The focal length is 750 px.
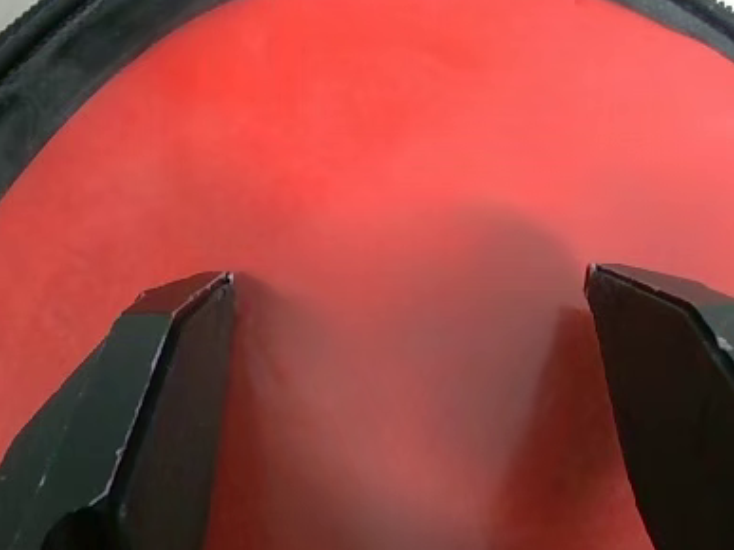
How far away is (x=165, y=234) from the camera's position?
102 mm

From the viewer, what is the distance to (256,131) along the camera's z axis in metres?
0.110

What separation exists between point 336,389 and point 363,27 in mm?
59

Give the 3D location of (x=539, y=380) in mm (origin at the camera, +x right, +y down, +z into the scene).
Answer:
(24, 14, 106)

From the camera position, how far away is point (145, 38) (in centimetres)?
10.6

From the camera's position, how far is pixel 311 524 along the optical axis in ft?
0.309

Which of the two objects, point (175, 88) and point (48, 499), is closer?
point (48, 499)

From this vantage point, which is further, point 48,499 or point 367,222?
point 367,222

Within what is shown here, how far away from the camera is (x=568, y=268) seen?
0.369 feet

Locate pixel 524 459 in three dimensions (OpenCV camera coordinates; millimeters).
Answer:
(21, 24, 103)

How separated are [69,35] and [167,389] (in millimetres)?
59

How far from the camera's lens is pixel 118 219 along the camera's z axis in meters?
0.101

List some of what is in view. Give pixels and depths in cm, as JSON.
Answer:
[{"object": "paddle", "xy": [389, 154], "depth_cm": 11.2}]

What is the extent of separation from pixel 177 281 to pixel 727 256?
3.44 inches

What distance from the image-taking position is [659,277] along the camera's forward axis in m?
0.091

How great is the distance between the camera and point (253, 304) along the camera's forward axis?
103 mm
